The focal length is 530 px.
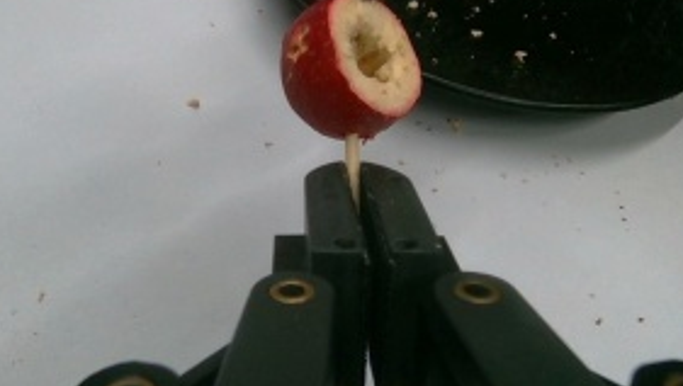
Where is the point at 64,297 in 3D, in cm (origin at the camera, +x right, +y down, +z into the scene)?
(-7.5, 2.8, 13.8)

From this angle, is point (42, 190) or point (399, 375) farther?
point (42, 190)

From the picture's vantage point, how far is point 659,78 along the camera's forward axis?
8.20 inches

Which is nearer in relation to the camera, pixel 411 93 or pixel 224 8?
pixel 411 93

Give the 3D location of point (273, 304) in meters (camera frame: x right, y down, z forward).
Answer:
(-0.009, 0.015, 0.069)

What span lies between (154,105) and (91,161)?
0.03 meters

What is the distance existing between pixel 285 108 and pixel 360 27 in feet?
0.34

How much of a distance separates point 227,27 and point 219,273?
0.12 m

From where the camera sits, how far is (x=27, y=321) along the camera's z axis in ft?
0.43

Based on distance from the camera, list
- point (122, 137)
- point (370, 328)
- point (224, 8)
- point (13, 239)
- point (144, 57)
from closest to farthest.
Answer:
point (370, 328) → point (13, 239) → point (122, 137) → point (144, 57) → point (224, 8)

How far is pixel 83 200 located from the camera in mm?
156

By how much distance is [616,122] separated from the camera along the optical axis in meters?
0.22

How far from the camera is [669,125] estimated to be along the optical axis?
0.739 feet

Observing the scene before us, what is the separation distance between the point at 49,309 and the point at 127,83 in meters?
0.09

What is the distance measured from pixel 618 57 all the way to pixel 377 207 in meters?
0.18

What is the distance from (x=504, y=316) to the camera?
6.8cm

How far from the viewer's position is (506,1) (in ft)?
0.81

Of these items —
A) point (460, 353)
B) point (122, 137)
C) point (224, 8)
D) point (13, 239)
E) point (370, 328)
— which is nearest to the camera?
point (460, 353)

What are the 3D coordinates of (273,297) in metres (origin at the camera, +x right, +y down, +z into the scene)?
(-0.009, 0.014, 0.071)

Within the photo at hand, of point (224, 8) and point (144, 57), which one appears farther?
point (224, 8)

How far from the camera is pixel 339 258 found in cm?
7.9

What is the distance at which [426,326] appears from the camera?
0.08 meters

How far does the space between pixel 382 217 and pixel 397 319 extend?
0.02 meters
